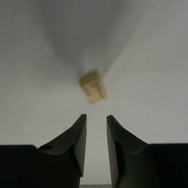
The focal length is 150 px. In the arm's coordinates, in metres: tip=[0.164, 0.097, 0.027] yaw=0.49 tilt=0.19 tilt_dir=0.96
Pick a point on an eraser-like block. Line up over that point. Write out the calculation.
Eraser-like block: pixel (93, 87)
Where the gripper would land: (90, 92)
Offset right in the picture ≈ 0.004 m
Offset up in the picture ≈ 0.007 m
Picture right, in the arm's axes = (cos(yaw), sin(yaw)) = (cos(0.49), sin(0.49)) = (0.882, 0.471)
Picture up, in the arm's axes = (-sin(yaw), cos(yaw)) = (-0.471, 0.882)
Move = offset right × picture right + offset up × picture up = 0.004 × (0.882, 0.471) + 0.007 × (-0.471, 0.882) = (0.000, 0.008) m
New position = tip + move = (0.164, 0.097) + (0.000, 0.008) = (0.164, 0.105) m
Distance to move = √(0.000² + 0.008²) = 0.008 m
Lined up before moving (within 0.02 m)? 0.008 < 0.02, so yes
